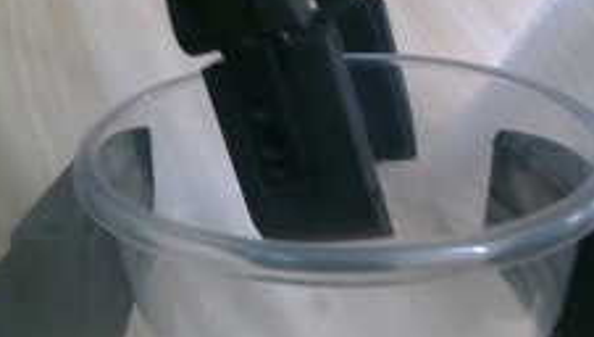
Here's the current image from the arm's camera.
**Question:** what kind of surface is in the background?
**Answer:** It's a pale surface with a wood-like grain.

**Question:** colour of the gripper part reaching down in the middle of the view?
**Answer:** black

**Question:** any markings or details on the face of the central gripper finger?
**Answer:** Yes, it has a recessed slot with a few small round shapes in a row.

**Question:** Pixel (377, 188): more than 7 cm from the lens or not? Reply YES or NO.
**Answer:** YES.

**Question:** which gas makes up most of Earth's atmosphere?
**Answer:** nitrogen

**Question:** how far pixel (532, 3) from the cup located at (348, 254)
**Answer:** 31.6 cm.

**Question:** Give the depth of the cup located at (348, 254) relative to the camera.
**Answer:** 6.1 cm.

